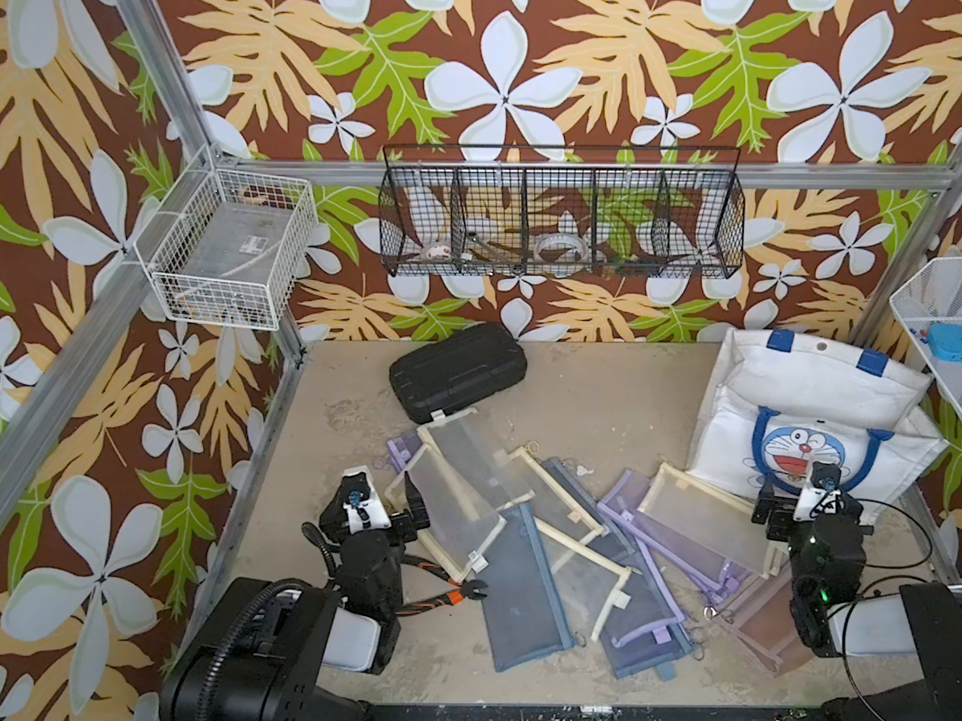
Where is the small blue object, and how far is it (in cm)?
(949, 342), 87.3 cm
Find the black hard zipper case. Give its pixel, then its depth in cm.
(488, 362), 112.8 cm
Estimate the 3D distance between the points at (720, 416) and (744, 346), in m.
0.130
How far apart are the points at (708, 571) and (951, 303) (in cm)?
61.8
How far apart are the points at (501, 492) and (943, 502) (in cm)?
75.8
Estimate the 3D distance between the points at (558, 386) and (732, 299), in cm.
39.2
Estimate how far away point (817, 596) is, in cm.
72.0
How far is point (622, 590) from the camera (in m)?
0.876
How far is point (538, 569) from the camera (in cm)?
88.8
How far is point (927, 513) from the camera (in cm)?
104.9
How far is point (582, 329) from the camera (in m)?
1.245
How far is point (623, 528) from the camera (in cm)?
94.3
